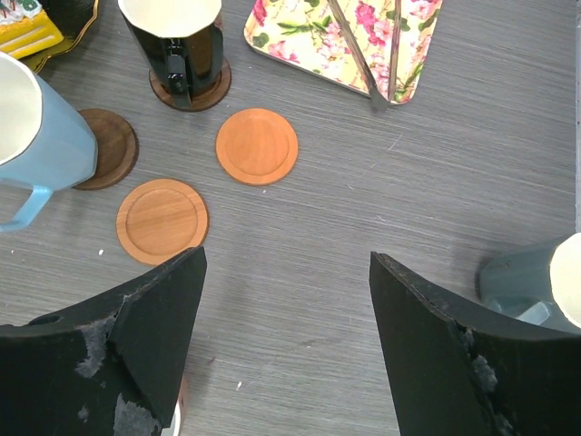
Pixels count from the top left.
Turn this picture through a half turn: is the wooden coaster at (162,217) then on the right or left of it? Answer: Right
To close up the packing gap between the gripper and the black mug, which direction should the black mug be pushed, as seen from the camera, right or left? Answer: Right
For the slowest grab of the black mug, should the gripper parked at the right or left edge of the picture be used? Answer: Right
